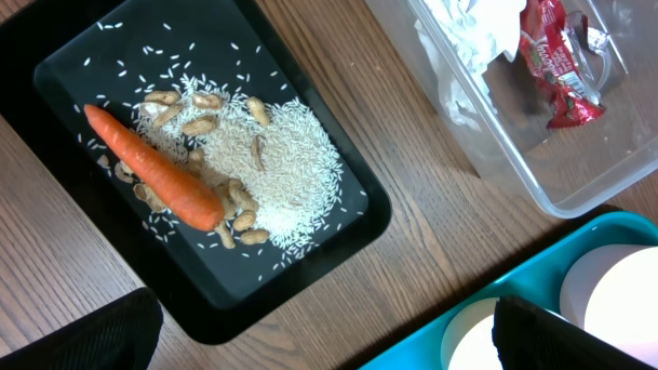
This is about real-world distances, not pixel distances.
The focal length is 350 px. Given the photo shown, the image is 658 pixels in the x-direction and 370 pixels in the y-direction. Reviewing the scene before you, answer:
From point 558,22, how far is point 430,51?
100 mm

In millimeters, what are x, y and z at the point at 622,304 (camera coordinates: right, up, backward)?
(235, -95, -277)

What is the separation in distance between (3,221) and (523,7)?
44.5 centimetres

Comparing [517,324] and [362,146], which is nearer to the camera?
[517,324]

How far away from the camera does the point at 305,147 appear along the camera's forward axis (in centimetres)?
29.0

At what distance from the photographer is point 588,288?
28.2 cm

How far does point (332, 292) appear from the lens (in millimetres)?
314

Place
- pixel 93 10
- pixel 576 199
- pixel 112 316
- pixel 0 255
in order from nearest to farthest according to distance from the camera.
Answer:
pixel 112 316, pixel 576 199, pixel 93 10, pixel 0 255

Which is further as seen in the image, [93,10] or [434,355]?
[434,355]

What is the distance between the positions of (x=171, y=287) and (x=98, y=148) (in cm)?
12.5

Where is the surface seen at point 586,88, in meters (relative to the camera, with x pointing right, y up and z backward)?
(0.211, 0.079, -0.284)

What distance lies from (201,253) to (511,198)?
277 millimetres

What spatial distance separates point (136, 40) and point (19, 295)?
235 millimetres

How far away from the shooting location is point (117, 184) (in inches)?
11.16

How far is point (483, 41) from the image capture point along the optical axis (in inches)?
9.87

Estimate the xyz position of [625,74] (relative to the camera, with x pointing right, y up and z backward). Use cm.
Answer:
(25.9, 9.7, -30.3)

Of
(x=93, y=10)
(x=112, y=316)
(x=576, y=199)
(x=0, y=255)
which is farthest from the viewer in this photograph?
(x=0, y=255)

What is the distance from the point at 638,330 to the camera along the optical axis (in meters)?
0.285

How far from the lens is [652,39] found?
27.1cm

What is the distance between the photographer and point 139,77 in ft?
0.901

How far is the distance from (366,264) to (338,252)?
35 mm

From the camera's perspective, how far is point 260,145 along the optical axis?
0.286 metres
